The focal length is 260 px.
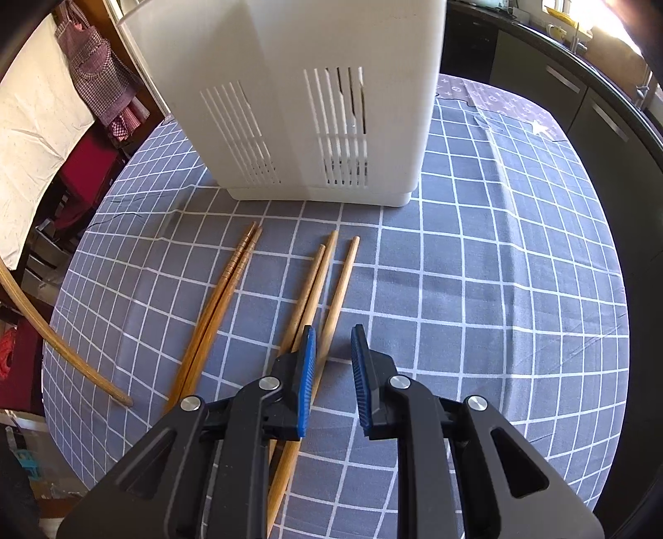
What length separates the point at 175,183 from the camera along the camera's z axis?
8.05 inches

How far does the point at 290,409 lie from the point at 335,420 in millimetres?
56

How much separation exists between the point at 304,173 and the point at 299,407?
0.12m

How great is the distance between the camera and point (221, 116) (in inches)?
4.02

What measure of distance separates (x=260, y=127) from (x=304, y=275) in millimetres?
85

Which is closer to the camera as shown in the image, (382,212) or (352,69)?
(352,69)

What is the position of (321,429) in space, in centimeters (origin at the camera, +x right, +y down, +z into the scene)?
(-0.4, 7.8, 11.1)

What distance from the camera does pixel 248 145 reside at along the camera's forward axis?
122 millimetres

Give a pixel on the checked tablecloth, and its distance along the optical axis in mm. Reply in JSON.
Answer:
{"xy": [497, 290], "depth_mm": 126}

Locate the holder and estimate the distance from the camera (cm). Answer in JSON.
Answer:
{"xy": [290, 103], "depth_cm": 9.4}

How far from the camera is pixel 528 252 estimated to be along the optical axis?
13.3cm

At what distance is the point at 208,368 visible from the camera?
13.1 centimetres

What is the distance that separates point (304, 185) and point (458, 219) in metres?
0.10

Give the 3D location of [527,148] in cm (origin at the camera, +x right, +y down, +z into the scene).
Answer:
(19.5, -12.3, 17.1)

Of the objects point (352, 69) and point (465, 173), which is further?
point (465, 173)

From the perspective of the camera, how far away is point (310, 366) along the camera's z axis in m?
0.09

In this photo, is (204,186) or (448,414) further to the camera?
(204,186)

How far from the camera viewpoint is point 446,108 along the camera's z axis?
0.20m

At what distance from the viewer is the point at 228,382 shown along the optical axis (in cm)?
12.6
